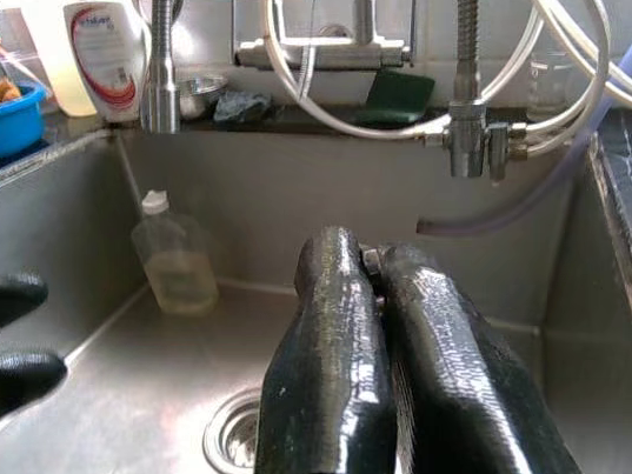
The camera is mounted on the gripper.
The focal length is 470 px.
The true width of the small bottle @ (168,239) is 8 cm.
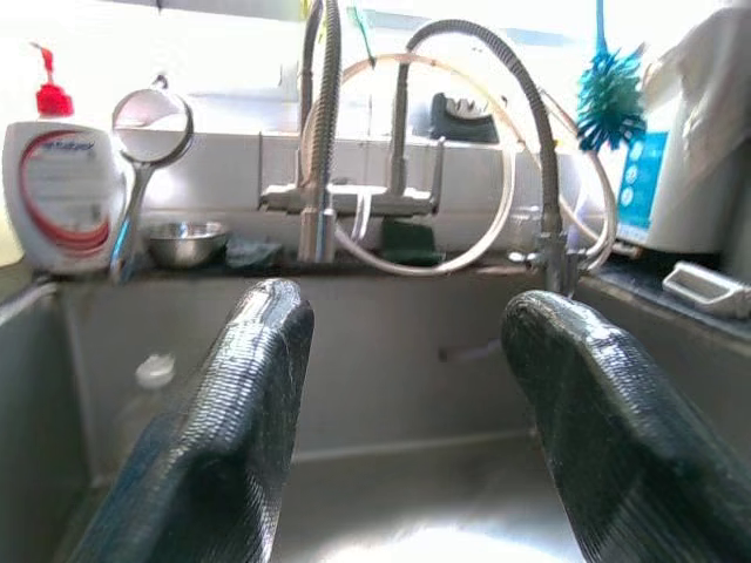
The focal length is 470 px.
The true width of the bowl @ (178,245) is 7 cm.
